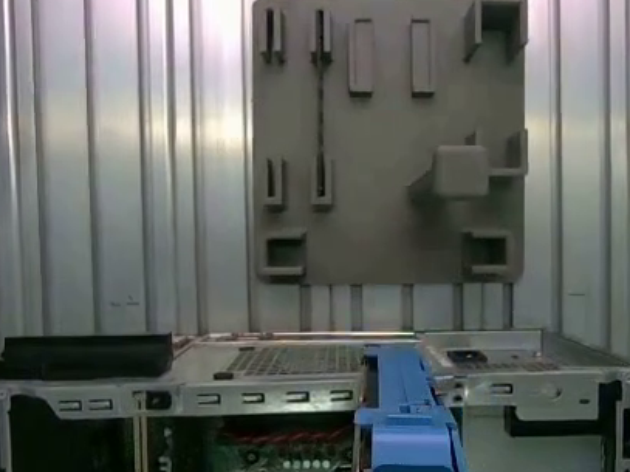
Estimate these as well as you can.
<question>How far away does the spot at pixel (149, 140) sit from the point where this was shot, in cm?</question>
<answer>49.3 centimetres</answer>
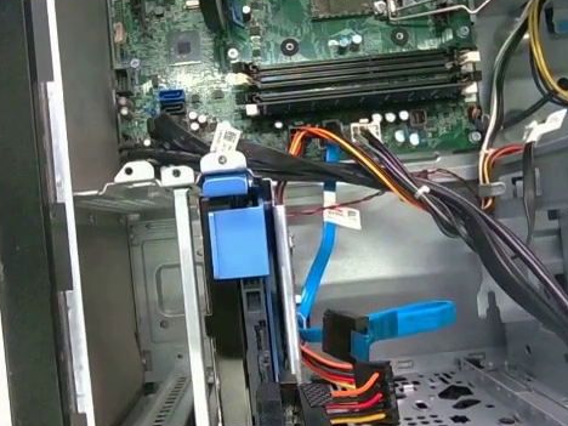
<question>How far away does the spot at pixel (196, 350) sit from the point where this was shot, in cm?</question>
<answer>18.4 centimetres</answer>
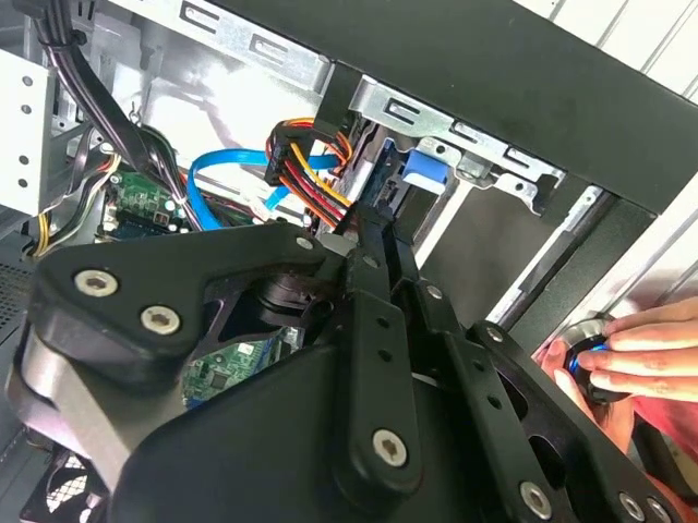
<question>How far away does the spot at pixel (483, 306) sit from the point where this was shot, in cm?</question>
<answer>21.6 centimetres</answer>
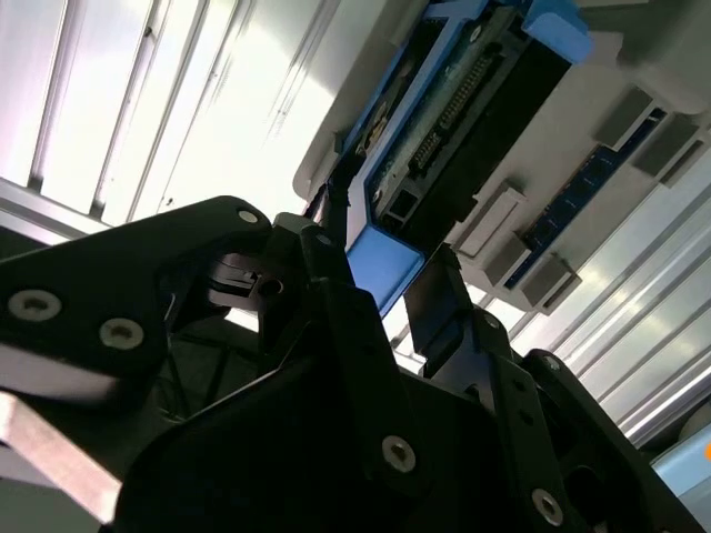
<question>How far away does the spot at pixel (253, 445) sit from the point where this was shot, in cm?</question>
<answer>6.4 centimetres</answer>
